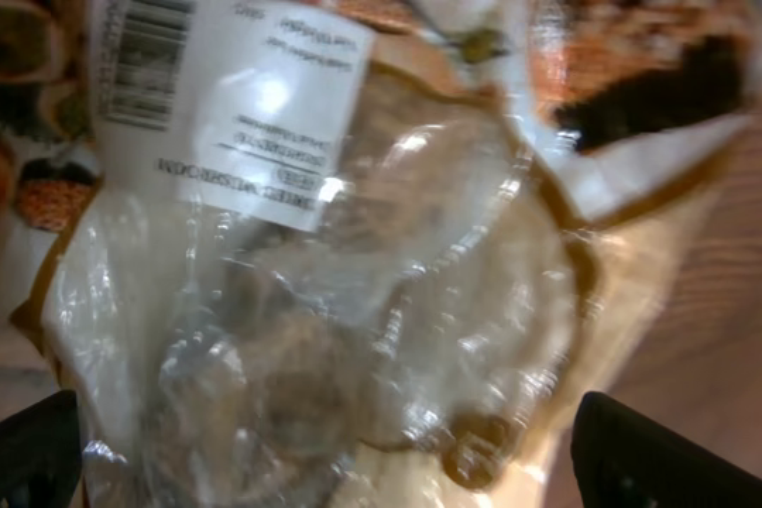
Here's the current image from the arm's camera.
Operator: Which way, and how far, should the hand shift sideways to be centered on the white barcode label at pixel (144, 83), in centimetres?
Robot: 3.7 centimetres to the left
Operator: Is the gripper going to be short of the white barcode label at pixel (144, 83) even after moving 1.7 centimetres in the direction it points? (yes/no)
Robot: Yes
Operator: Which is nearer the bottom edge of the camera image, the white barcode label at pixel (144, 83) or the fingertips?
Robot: The fingertips
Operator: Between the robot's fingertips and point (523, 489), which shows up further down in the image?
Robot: Point (523, 489)
